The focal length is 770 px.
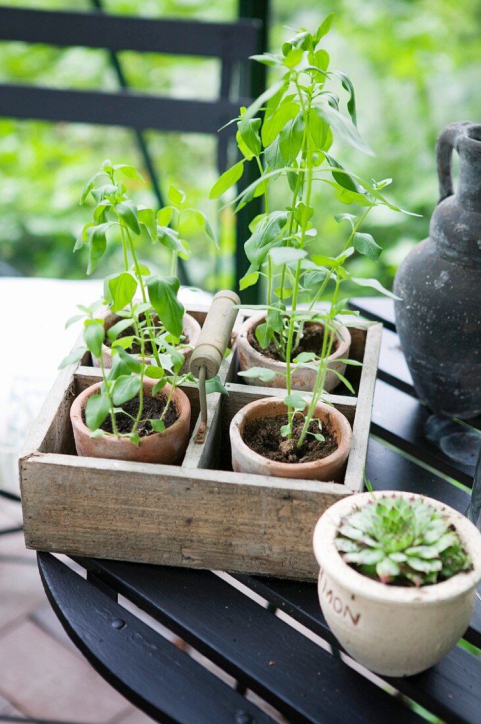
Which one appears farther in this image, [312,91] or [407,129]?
[407,129]

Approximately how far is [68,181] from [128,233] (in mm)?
2080

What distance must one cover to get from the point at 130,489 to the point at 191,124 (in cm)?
113

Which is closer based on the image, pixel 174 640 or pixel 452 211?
pixel 452 211

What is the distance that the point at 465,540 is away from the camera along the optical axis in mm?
739

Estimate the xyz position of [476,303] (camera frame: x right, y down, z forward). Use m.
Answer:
(0.30, -0.07, 0.98)

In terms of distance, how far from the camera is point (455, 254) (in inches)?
39.1

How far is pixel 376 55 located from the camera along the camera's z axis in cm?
270

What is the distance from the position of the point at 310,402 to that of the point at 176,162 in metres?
2.11

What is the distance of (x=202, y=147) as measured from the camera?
9.36ft

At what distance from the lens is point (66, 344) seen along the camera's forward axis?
1540 millimetres

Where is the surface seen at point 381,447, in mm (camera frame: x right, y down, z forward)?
(207, 126, 1126)

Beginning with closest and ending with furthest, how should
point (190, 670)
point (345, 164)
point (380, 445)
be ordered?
point (190, 670) → point (380, 445) → point (345, 164)

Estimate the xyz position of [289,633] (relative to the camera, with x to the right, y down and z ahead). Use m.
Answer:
(0.05, 0.29, 0.83)

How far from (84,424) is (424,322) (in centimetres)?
46

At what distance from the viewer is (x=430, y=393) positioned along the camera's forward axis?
111cm

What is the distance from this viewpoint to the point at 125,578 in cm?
88

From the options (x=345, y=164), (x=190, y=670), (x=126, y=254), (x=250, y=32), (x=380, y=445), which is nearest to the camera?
(x=190, y=670)

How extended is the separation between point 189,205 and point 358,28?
0.85m

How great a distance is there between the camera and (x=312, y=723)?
0.74 m

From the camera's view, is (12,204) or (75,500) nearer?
(75,500)

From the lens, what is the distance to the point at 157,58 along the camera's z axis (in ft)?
9.29

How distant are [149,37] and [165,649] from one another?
1375 millimetres
